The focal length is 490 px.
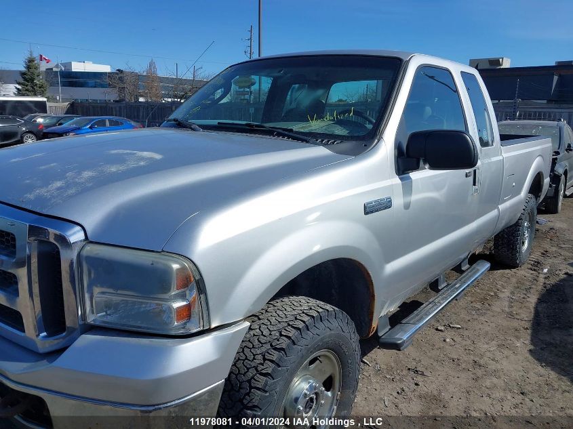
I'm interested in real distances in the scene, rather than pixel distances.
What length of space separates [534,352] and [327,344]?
236 centimetres

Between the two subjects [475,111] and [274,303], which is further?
[475,111]

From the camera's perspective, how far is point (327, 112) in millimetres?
3092

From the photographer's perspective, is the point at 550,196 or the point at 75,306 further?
the point at 550,196

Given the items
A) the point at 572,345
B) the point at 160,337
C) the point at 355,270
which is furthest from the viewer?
the point at 572,345

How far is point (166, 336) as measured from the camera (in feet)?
5.45

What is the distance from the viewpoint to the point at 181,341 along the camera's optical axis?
1.63m

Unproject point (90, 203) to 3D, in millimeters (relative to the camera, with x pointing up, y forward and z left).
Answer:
(39, 1773, 704)

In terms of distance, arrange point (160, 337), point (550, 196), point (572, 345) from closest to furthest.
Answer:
point (160, 337), point (572, 345), point (550, 196)

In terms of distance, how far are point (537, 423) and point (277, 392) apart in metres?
1.88

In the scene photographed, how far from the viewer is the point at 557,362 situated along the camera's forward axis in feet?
11.8

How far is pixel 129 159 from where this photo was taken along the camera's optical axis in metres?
2.25

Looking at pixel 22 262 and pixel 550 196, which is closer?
pixel 22 262

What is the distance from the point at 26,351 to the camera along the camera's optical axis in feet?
5.76

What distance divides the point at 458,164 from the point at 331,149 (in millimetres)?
669

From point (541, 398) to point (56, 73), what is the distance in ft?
283

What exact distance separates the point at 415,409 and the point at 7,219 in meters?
2.47

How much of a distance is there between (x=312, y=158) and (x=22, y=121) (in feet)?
73.9

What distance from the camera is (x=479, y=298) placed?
16.0ft

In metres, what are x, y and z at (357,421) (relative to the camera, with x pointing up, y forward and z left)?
(-1.21, 2.88, -0.42)

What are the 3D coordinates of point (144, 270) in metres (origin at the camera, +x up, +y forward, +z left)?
(-0.18, 1.64, 0.47)

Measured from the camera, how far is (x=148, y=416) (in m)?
1.58

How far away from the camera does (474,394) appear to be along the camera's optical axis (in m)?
3.16
